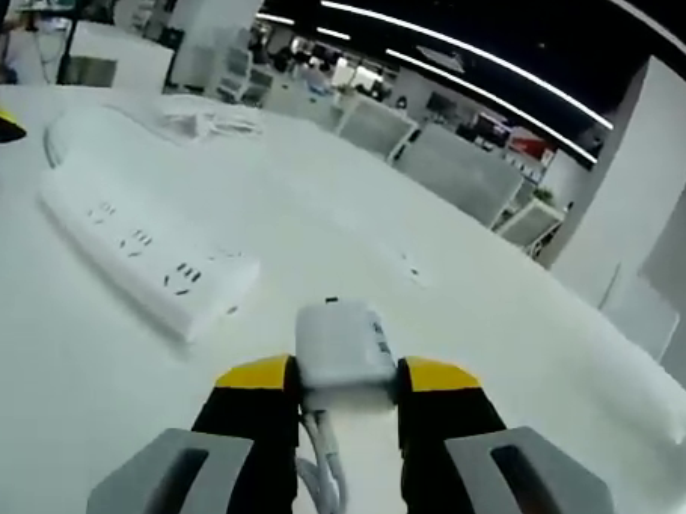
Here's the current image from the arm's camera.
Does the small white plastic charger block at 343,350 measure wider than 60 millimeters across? No.
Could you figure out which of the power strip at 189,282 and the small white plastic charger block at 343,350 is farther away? It would be the power strip.
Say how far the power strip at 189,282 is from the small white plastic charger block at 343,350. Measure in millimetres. ~122 millimeters
